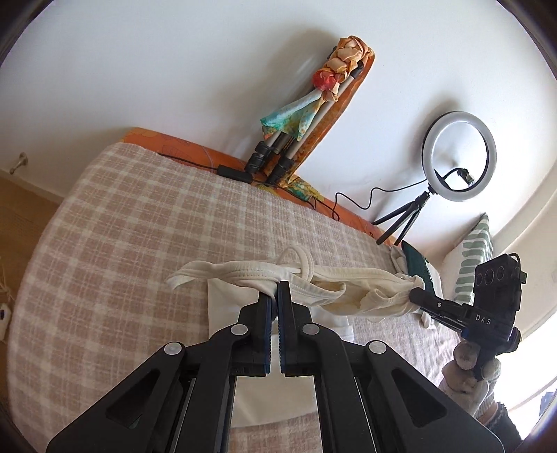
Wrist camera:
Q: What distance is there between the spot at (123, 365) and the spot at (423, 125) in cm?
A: Roughly 66.0 centimeters.
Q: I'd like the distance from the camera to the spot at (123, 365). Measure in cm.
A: Roughly 12.7 centimeters.
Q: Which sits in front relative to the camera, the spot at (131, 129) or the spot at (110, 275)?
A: The spot at (110, 275).
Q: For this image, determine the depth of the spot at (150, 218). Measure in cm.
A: Roughly 23.6 centimeters.
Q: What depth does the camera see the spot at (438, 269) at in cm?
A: Roughly 86.8 centimeters.
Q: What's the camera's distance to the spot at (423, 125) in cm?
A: Roughly 37.0 centimeters.
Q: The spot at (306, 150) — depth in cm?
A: Roughly 37.5 centimeters.
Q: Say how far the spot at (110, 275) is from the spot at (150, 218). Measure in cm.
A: Roughly 9.2 centimeters.
